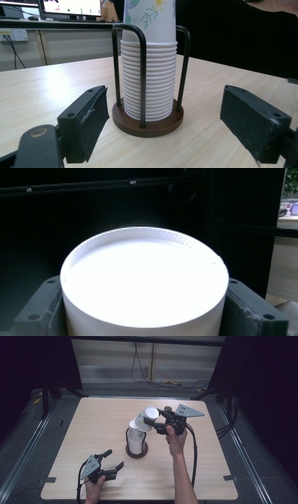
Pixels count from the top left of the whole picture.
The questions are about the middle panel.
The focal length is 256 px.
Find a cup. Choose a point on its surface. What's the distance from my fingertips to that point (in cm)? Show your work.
Where the fingertips would meet: at (138, 291), depth ≈ 11.2 cm
Cup: at (142, 330), depth ≈ 6.6 cm
Forward = object depth − fingertip depth = 6.6 − 11.2 = -4.6 cm
Right of the fingertips ≈ -0.2 cm
Down from the fingertips ≈ 0.7 cm
Total distance = √(forward² + right² + down²) = √((-4.6)² + (-0.2)² + 0.7²) = 4.7 cm
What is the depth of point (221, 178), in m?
1.34
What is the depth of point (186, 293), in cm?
7.6
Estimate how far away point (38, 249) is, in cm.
117.9
